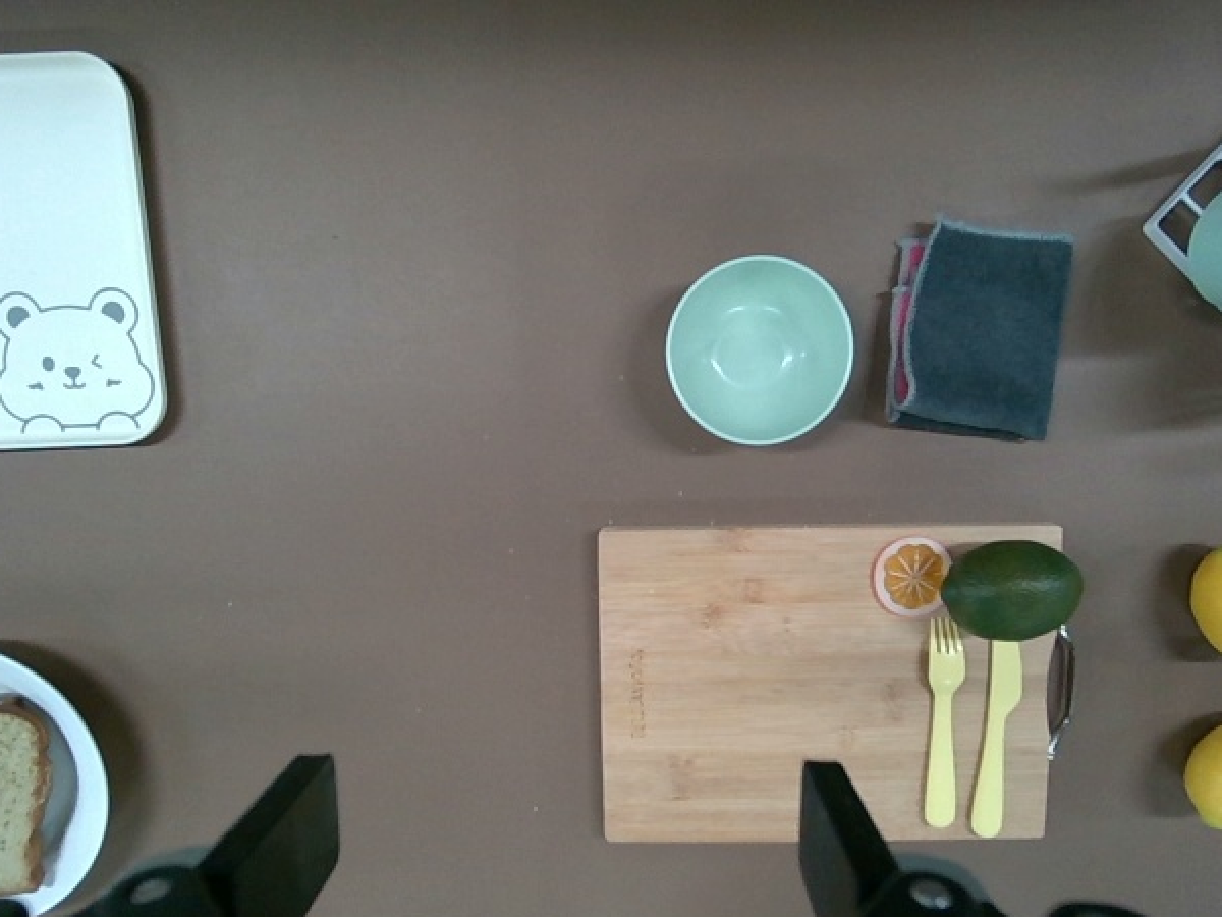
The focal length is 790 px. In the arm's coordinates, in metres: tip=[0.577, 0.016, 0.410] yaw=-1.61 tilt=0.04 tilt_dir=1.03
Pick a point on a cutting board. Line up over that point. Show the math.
Cutting board: at (756, 661)
Spot straight below the gripper: (628, 519)
Gap right in the picture ≈ 0.091 m
Gap up in the picture ≈ -0.104 m
Picture right, in the arm's axes = (cos(yaw), sin(yaw)) = (cos(-1.61), sin(-1.61)) = (-0.039, -0.999)
Picture up, in the arm's axes = (-sin(yaw), cos(yaw)) = (0.999, -0.039)
Move = gap right * picture right + gap up * picture up = 0.091 * (-0.039, -0.999) + (-0.104) * (0.999, -0.039) = (-0.107, -0.087) m
Target = tip + move = (0.577, 0.016) + (-0.107, -0.087) = (0.470, -0.071) m
Length of the move = sqrt((-0.107)^2 + (-0.087)^2) = 0.138 m
Lined up to begin with (within 0.02 m)? 0.138 >= 0.02, so no
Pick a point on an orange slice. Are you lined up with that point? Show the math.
Orange slice: at (911, 569)
Spot straight below the gripper: (628, 519)
Gap right in the picture ≈ 0.200 m
Gap up in the picture ≈ -0.036 m
Picture right, in the arm's axes = (cos(yaw), sin(yaw)) = (cos(-1.61), sin(-1.61)) = (-0.039, -0.999)
Picture up, in the arm's axes = (-sin(yaw), cos(yaw)) = (0.999, -0.039)
Move = gap right * picture right + gap up * picture up = 0.200 * (-0.039, -0.999) + (-0.036) * (0.999, -0.039) = (-0.044, -0.198) m
Target = tip + move = (0.577, 0.016) + (-0.044, -0.198) = (0.533, -0.182) m
Length of the move = sqrt((-0.044)^2 + (-0.198)^2) = 0.203 m
Lined up (within 0.02 m)? 0.203 >= 0.02, so no
